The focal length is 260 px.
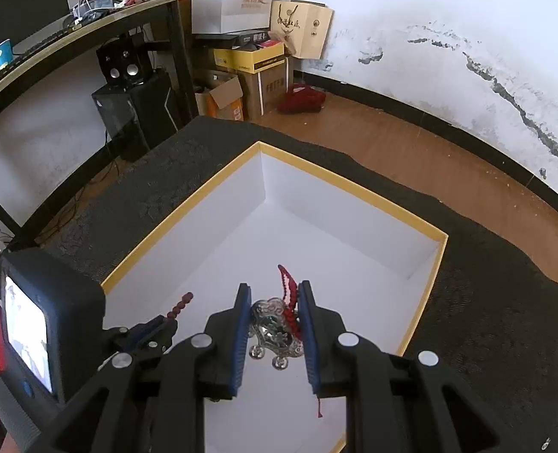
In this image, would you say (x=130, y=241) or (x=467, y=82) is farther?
(x=467, y=82)

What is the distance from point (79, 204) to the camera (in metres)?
1.00

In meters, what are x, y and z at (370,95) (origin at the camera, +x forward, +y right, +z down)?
(1.358, 0.547, -0.780)

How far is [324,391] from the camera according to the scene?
0.219 ft

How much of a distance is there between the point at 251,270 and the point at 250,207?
0.297 feet

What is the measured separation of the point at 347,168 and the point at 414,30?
1.16 metres

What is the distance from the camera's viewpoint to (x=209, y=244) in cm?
32.6

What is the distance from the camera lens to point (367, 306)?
29.3cm

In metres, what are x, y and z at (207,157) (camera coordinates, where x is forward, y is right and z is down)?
(0.460, -0.131, -0.128)

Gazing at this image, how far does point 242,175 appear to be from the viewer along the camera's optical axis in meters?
0.31

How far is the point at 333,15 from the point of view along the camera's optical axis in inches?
42.72

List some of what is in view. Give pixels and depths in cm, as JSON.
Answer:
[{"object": "silver pendant", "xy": [274, 331], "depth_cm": 11.9}]

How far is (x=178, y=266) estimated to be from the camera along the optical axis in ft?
0.95

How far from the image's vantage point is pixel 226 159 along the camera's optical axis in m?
0.45

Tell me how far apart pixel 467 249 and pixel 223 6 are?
1.24 meters

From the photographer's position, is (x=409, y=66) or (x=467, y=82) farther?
(x=409, y=66)

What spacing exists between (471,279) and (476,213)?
2.968 feet

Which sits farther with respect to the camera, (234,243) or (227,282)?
(234,243)
